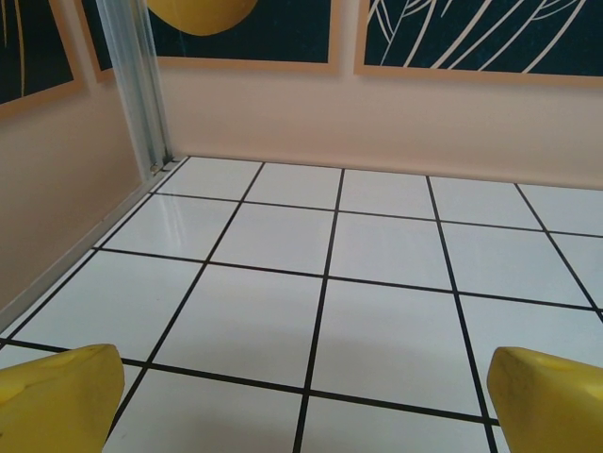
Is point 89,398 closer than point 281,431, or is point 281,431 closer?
point 89,398

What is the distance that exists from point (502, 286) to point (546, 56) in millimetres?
273

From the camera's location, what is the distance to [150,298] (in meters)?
0.276

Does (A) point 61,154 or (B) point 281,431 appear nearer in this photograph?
(B) point 281,431

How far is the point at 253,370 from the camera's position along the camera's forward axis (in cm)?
22.7

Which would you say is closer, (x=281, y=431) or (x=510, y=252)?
(x=281, y=431)

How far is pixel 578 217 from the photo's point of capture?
0.372 metres

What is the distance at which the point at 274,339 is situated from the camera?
0.808ft

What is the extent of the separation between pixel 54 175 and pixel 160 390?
260 mm

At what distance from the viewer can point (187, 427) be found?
0.198 metres

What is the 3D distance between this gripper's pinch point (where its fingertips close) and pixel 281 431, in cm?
12.7

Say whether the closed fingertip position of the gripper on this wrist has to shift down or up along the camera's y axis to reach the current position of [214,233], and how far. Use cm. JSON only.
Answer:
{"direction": "up", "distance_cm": 3.0}

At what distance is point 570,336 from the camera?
0.819ft

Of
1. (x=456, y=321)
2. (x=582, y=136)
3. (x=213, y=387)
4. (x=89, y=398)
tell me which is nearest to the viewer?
(x=89, y=398)

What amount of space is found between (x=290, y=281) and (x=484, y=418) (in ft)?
0.507

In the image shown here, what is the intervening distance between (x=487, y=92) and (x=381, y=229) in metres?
0.219

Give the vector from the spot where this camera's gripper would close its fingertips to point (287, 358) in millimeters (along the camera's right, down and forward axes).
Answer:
(-9, 47, 141)

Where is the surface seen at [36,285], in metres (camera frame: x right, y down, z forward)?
(-0.205, 0.044, 0.287)

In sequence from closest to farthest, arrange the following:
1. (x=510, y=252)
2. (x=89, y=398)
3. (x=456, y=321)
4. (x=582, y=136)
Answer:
(x=89, y=398) → (x=456, y=321) → (x=510, y=252) → (x=582, y=136)

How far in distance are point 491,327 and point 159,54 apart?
470 millimetres

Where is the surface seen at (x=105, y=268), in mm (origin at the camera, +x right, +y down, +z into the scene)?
(-159, 33, 304)

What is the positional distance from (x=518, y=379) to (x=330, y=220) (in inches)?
11.29

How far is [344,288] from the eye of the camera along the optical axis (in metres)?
0.287

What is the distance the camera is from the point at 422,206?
38.8cm

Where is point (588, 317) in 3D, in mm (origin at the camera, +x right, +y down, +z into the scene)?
(206, 63, 263)

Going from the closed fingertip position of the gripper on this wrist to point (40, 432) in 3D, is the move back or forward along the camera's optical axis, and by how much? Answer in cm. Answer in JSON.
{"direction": "back", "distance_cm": 2.8}

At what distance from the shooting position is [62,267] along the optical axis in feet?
1.003
